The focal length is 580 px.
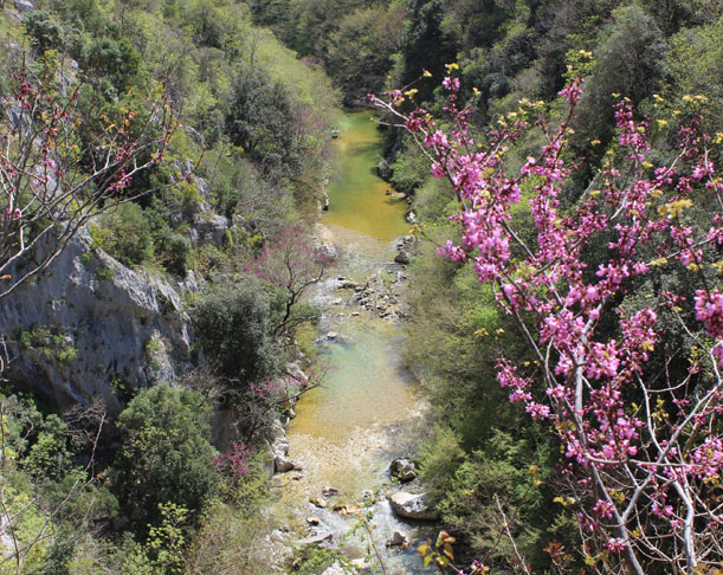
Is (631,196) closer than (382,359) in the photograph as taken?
Yes

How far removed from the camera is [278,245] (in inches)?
971

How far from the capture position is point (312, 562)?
44.4 feet

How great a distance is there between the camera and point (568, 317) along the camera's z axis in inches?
177

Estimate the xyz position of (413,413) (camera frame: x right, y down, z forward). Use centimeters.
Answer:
(180, 435, 1995)

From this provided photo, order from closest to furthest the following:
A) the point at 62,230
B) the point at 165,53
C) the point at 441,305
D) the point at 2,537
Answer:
the point at 2,537
the point at 62,230
the point at 441,305
the point at 165,53

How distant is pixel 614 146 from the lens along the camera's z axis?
17.6 metres

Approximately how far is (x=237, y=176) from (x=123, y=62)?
586 cm

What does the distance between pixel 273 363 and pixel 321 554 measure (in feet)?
19.3

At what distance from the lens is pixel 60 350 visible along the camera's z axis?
44.7 feet

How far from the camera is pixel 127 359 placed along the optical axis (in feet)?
48.8

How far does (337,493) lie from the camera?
1701 cm

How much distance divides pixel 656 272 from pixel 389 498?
9.46 meters

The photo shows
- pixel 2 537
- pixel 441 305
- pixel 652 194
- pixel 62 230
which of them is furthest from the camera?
pixel 441 305

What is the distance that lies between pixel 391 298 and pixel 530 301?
2145 centimetres

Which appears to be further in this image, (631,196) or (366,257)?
(366,257)

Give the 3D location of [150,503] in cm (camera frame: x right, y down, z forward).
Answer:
(-489, 501, 1346)

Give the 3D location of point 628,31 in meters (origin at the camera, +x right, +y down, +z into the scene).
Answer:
(9.68, -9.27, 20.97)

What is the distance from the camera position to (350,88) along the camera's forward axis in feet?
180

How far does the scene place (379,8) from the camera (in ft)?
178

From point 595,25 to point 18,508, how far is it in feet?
97.6

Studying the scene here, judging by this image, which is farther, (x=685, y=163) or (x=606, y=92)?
(x=606, y=92)

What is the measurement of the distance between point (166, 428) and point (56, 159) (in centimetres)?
859
